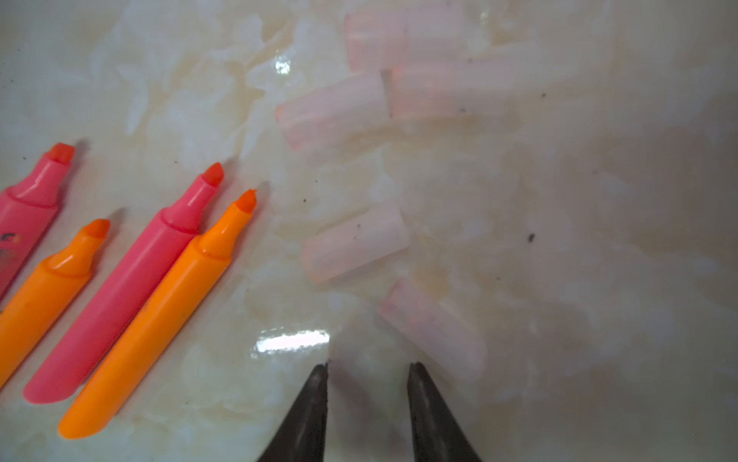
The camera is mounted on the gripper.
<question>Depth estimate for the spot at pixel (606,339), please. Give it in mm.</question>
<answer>88</answer>
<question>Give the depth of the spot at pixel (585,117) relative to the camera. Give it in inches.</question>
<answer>3.3</answer>
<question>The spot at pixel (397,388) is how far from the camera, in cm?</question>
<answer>9.8</answer>
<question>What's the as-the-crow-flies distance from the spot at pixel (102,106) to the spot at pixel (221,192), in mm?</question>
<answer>63</answer>
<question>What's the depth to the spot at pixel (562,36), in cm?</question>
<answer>8.4</answer>
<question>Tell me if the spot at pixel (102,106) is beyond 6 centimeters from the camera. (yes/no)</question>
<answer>Yes</answer>
